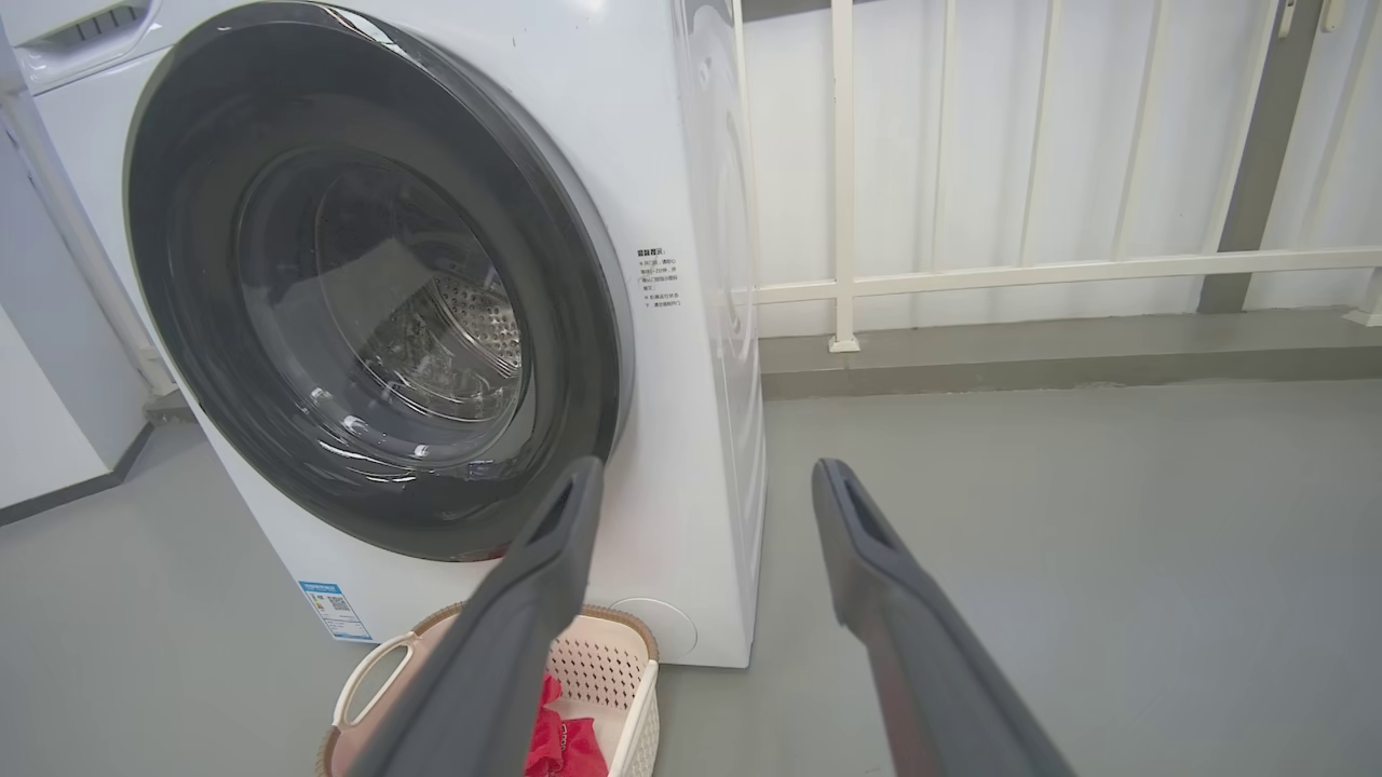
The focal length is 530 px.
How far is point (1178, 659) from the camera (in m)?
0.536
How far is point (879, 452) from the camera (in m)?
0.994
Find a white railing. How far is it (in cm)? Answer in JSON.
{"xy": [1206, 262], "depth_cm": 102.3}
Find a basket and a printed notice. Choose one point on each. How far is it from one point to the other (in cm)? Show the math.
Basket: pixel (601, 656), depth ≈ 53.7 cm
Printed notice: pixel (660, 278), depth ≈ 40.2 cm
Offset across the image ≈ 36.3 cm
Depth offset = 53.7 - 40.2 = 13.5 cm
Straight-line distance = √(offset across the image² + depth offset²) = √(36.3² + 13.5²) = 38.7 cm
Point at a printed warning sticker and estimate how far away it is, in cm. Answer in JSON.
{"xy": [338, 616], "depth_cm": 66.5}
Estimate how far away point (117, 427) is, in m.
1.346
